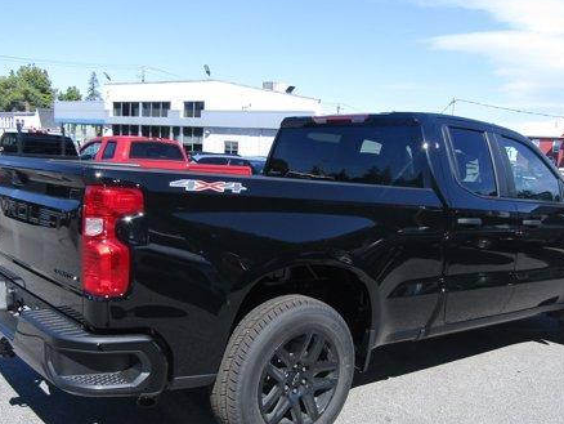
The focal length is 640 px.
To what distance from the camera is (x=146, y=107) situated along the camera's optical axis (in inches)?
2544

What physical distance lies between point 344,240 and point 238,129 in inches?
2033

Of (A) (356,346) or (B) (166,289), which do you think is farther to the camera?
(A) (356,346)

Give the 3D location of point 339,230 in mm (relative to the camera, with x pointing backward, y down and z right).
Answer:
(-3608, 102, 323)

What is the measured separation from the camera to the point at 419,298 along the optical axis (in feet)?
13.6

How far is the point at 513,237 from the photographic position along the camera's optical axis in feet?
15.9

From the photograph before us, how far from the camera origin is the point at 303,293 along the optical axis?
154 inches

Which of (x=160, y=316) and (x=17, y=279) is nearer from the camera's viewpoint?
(x=160, y=316)

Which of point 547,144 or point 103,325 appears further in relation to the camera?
point 547,144

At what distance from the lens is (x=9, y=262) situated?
3.92m

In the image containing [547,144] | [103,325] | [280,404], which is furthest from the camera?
[547,144]

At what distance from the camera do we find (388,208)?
3.88 metres

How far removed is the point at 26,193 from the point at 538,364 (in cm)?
432

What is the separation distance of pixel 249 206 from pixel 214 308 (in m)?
0.54

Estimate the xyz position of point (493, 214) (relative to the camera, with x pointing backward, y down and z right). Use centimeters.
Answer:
(-465, 2, 154)

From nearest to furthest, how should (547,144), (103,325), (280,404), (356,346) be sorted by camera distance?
(103,325), (280,404), (356,346), (547,144)

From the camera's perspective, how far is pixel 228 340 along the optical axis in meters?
3.30

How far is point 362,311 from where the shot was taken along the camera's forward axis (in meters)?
4.02

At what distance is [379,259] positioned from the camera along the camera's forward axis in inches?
150

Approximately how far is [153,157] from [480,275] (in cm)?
1042

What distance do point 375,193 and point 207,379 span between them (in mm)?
1464

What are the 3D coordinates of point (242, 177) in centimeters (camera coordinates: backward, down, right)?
(-328, -18, -20)

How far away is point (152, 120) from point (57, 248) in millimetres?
60828
